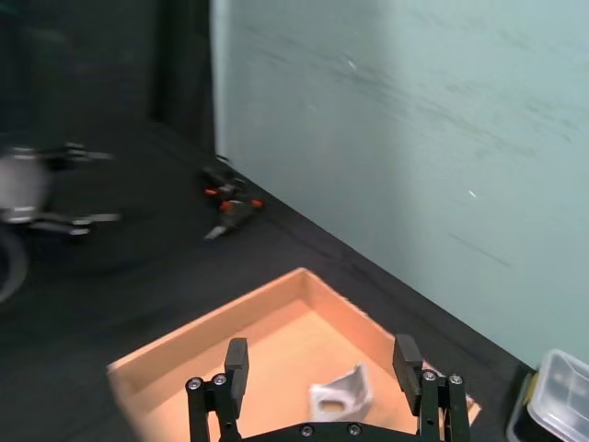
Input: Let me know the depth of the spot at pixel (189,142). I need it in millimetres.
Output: 708 mm
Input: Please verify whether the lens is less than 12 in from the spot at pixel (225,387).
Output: Yes
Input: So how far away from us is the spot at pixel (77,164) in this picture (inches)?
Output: 14 in
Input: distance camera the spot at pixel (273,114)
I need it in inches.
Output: 37 in
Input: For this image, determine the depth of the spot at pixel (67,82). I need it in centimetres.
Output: 73 cm
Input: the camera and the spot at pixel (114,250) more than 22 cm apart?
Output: Yes
